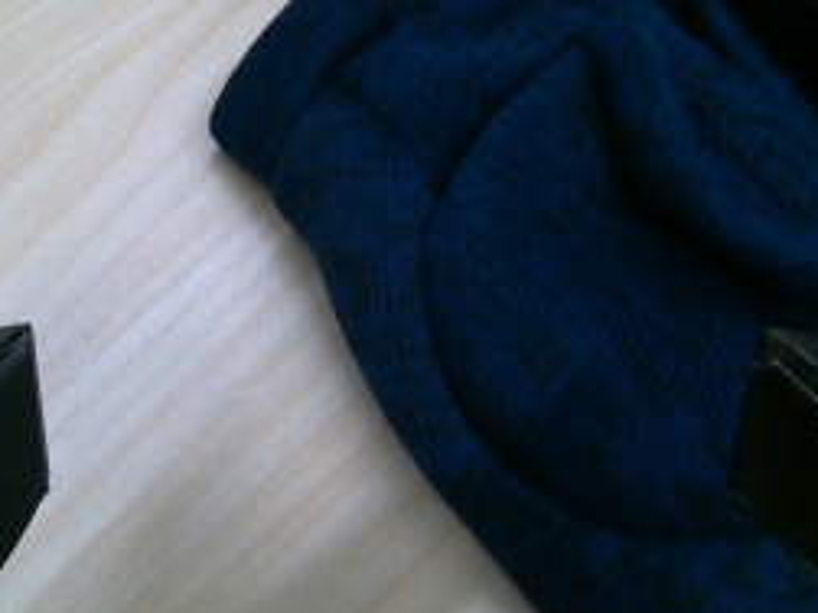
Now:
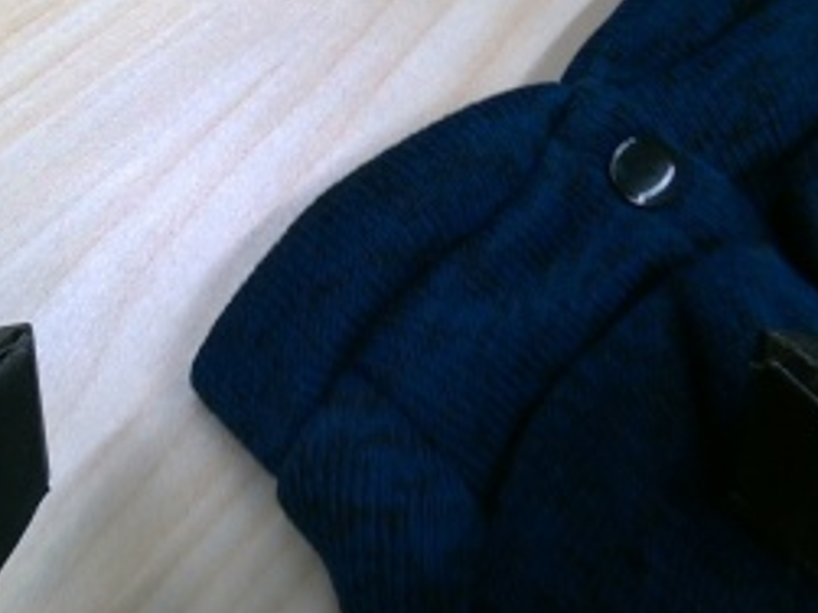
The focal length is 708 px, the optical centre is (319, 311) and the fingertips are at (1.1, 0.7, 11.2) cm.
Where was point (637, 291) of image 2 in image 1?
[559, 51]
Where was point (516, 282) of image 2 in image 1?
[461, 35]
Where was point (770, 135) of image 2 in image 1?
out of view
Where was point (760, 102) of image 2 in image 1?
out of view
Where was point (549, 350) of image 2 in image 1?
[486, 81]
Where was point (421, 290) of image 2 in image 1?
[386, 33]
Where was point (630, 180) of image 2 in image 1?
out of view
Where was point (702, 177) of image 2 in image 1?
out of view
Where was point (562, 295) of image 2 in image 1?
[498, 49]
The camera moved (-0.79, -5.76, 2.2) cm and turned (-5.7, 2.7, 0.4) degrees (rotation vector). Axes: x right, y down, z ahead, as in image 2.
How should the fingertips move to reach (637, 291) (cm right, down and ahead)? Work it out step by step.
Same point in image 1: (559, 51)
Lens distortion: small
Without the rotation = (559, 51) rotated by (5.7, -2.7, -0.4) degrees = (530, -29)
Disparity in y = -29 - 291 = -320 px
Pixels from centre = -29 - 311 = -340 px
Depth = (focal length * move down - pixels from centre * move ahead) / disparity = (708 * (-5.76) - (-340) * 2.2) / (-320) = (-4078.08 - (-748)) / (-320) = -3330.08 / (-320) = 10.4 cm
Right of the camera = (x - centre x) * depth / focal length = (637 - 319) * 10.4 / 708 = 4.7 cm
Down from the camera = (y - centre y) * depth / focal length = (291 - 311) * 10.4 / 708 = -0.3 cm
From the fingertips = (right, down, depth) - fingertips = (4.7, -0.3, 10.4) - (1.1, 0.7, 11.2) = (3.6, -1.0, -0.8) cm
Would closing now pinch that exact spot? maybe
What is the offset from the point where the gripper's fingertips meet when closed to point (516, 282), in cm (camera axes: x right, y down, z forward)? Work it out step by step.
Same point in image 1: (461, 35)
Lens distortion: small
Without the rotation = (461, 35) rotated by (5.7, -2.7, -0.4) degrees = (430, -48)
Disparity in y = -48 - 282 = -330 px
Pixels from centre = -48 - 311 = -359 px
Depth = (focal length * move down - pixels from centre * move ahead) / disparity = (708 * (-5.76) - (-359) * 2.2) / (-330) = (-4078.08 - (-789.8)) / (-330) = -3288.28 / (-330) = 10.0 cm
Right of the camera = (x - centre x) * depth / focal length = (516 - 319) * 10.0 / 708 = 2.8 cm
Down from the camera = (y - centre y) * depth / focal length = (282 - 311) * 10.0 / 708 = -0.4 cm
From the fingertips = (right, down, depth) - fingertips = (2.8, -0.4, 10.0) - (1.1, 0.7, 11.2) = (1.7, -1.1, -1.2) cm
Would closing now pinch that exact spot? maybe
